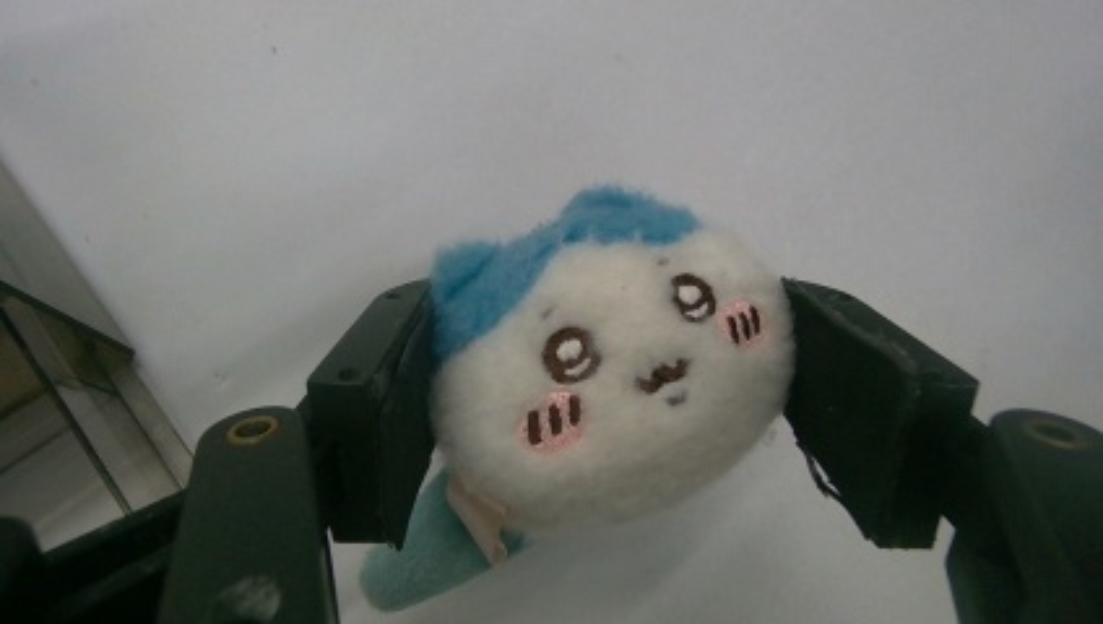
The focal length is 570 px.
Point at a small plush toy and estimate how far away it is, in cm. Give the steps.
Pixel: (615, 331)
Edges: (500, 246), (605, 520)
Size in the image = √((605 - 500)² + (520 - 246)²) = 293 px
Actual size ≈ 4.4 cm
Depth = focal length × actual size / size in the image = 570 × 4.4 / 293 = 8.6 cm
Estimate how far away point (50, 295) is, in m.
0.15
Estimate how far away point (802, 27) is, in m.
0.21
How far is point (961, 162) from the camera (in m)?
0.19
